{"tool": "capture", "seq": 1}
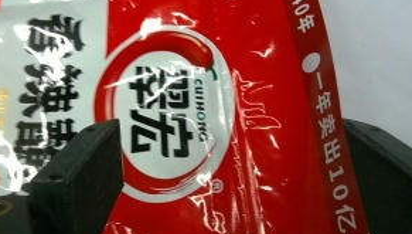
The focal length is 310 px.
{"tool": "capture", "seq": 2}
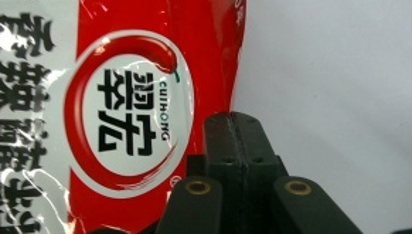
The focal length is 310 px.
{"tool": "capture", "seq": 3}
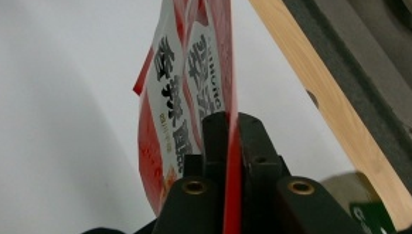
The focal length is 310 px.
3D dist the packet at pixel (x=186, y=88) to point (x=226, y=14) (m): 0.072
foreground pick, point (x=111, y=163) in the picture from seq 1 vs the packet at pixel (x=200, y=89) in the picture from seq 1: point (x=111, y=163) in the picture from seq 1
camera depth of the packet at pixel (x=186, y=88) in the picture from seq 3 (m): 0.161
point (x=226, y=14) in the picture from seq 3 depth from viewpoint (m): 0.093
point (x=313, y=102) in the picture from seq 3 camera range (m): 0.485
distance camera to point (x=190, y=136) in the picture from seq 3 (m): 0.161
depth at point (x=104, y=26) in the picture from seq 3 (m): 0.418
